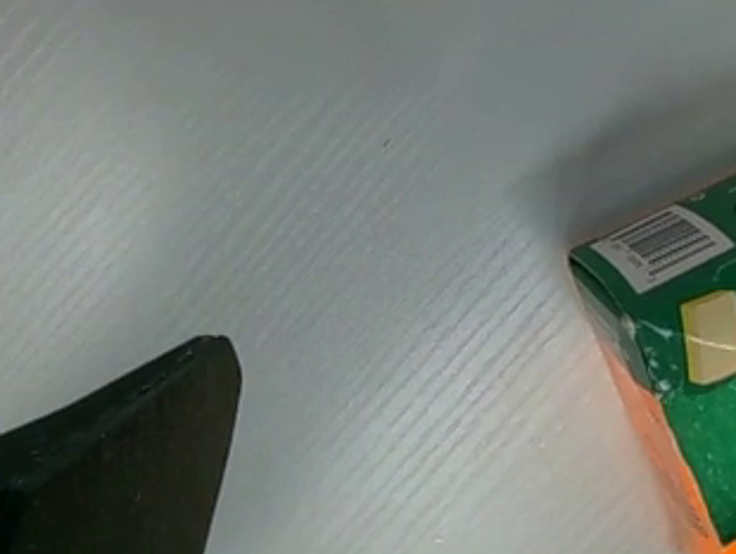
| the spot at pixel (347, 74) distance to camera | 0.227 m |
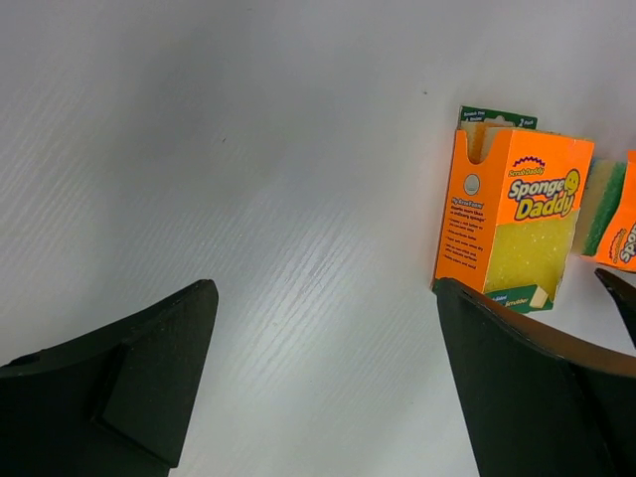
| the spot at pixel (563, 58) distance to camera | 0.275 m |
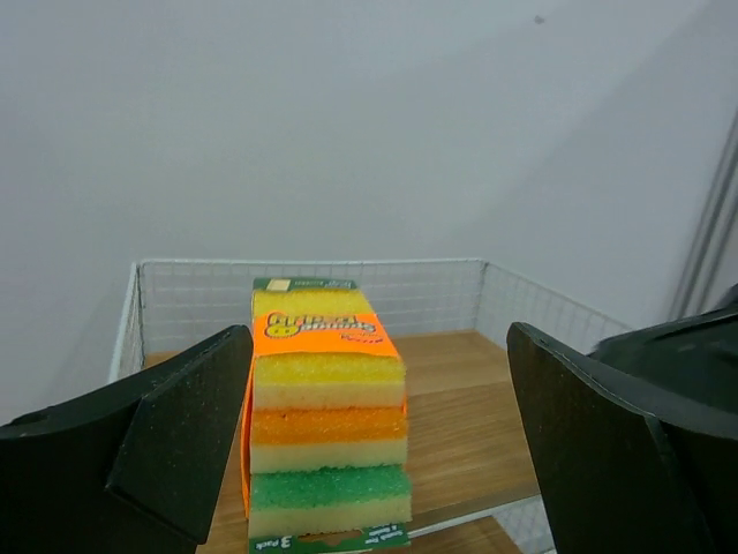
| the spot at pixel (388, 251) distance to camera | 0.437 m |
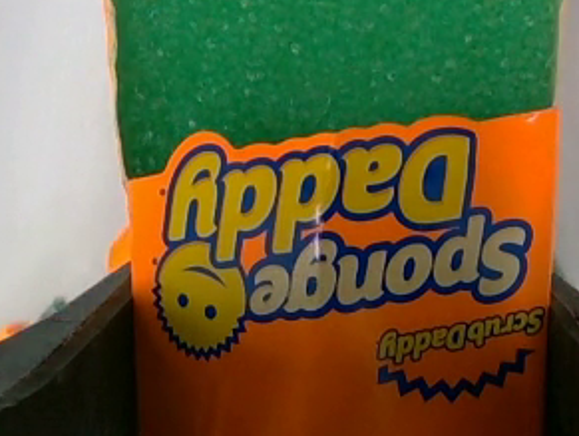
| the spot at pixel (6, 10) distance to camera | 0.322 m |
